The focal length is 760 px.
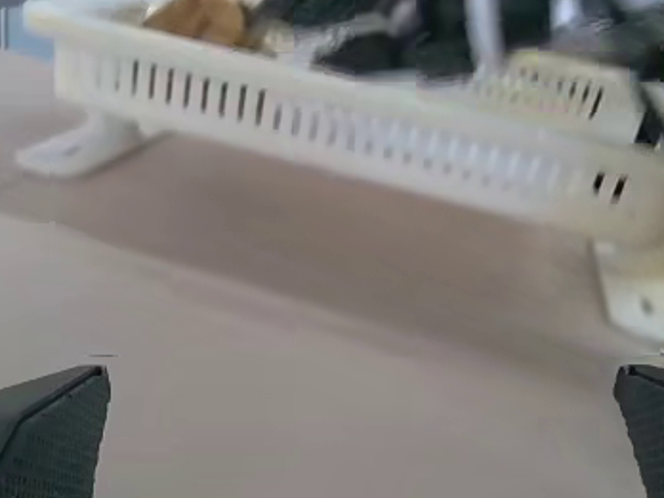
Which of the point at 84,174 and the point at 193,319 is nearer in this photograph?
the point at 193,319

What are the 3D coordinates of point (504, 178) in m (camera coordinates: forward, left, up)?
(0.345, -0.077, 0.031)

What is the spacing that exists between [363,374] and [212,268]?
0.108 m

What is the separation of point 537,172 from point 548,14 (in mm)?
70

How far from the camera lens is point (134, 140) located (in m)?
0.508

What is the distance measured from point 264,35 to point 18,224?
6.43 inches

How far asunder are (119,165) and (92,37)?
0.431 ft

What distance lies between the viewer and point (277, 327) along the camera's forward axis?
0.333 meters

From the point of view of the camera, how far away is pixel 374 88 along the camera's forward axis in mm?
338

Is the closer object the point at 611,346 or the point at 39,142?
the point at 611,346

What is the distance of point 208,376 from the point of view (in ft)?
0.938

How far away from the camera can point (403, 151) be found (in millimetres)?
350

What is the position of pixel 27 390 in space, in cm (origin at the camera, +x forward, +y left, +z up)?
(8.4, 3.5, -1.6)

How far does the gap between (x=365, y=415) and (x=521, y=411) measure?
0.226ft

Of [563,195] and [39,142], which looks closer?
[563,195]

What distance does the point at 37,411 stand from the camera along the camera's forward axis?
77mm

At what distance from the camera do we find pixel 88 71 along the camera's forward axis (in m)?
0.371

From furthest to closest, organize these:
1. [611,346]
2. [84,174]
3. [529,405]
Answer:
[84,174] > [611,346] > [529,405]

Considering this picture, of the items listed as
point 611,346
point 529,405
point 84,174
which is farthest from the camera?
point 84,174

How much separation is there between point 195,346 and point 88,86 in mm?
154

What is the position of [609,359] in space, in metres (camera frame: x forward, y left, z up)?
(0.362, -0.132, -0.054)

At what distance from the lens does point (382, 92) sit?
33.7 centimetres

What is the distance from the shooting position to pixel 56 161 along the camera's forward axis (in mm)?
459
